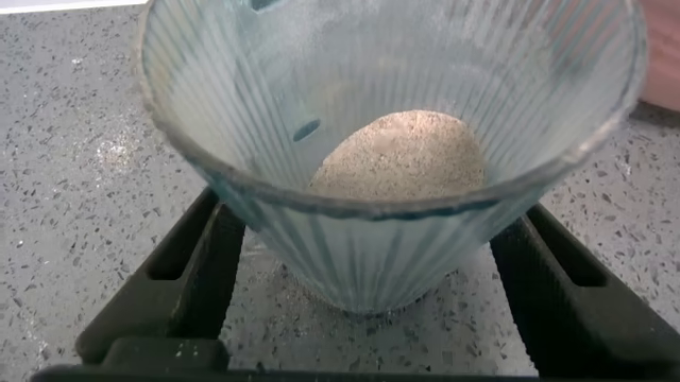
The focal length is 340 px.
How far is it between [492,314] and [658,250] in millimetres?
77

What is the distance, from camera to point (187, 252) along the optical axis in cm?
8.3

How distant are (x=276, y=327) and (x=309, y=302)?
1.6 cm

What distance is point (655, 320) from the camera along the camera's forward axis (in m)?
0.066

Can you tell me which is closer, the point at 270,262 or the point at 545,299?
the point at 545,299

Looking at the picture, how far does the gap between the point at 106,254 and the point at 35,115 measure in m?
0.116

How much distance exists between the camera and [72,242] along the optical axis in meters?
0.160

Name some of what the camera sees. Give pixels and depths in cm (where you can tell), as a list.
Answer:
- grey counter (64, 212): 16.8 cm
- powder (402, 157)

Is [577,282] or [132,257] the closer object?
[577,282]

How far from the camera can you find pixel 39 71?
8.76 inches

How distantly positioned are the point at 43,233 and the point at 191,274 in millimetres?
139

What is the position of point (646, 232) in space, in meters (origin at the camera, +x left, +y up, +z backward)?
(-0.133, -0.018, -0.145)

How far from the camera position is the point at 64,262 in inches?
6.10

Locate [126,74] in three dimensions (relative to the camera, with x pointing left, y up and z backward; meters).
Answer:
(0.131, 0.073, -0.217)

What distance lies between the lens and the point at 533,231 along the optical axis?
0.087 metres

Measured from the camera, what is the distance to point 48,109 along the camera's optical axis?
0.205 meters

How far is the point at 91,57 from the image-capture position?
22.7 cm
